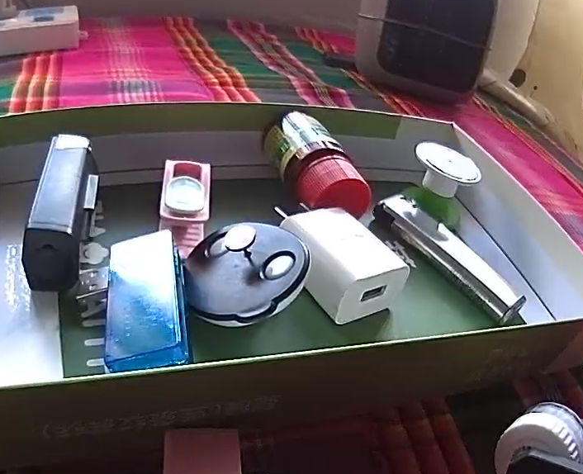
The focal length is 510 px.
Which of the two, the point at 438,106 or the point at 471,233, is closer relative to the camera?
the point at 471,233

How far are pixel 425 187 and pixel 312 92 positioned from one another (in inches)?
6.25

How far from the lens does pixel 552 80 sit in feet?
1.997

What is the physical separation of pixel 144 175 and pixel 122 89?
118 millimetres

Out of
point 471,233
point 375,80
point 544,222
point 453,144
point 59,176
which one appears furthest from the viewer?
point 375,80

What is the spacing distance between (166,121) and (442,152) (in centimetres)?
13.2

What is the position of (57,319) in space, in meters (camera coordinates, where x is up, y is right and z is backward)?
(-0.024, -0.074, -0.149)

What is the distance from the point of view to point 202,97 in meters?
0.320

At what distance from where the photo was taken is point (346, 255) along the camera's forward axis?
174 millimetres

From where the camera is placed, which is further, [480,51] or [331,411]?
[480,51]

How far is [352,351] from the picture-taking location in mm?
120

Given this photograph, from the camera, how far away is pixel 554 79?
0.605 meters

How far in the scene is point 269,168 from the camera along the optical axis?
9.72 inches

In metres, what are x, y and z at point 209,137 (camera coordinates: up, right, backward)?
(0.047, -0.036, -0.232)

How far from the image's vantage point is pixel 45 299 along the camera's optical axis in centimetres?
15.4

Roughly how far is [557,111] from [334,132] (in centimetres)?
50.2

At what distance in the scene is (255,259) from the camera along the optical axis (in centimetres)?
16.3

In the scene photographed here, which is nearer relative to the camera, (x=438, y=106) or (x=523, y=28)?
(x=438, y=106)

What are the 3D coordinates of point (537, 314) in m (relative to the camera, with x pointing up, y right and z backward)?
(-0.029, 0.116, -0.217)

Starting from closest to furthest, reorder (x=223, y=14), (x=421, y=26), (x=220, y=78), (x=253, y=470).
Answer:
(x=253, y=470) → (x=220, y=78) → (x=421, y=26) → (x=223, y=14)

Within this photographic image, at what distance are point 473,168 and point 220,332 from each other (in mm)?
155

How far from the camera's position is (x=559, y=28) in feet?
1.876

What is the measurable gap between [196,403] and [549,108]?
0.669 meters
